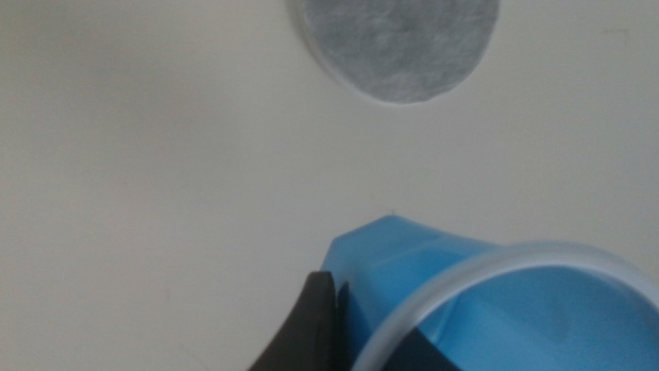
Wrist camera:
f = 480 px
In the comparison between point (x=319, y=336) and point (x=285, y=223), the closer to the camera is point (x=319, y=336).
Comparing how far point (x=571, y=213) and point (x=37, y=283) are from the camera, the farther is point (x=571, y=213).
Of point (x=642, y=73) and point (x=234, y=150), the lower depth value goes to point (x=234, y=150).
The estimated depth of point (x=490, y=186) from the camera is 8.9 inches.
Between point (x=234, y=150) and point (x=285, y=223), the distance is 1.4 inches.
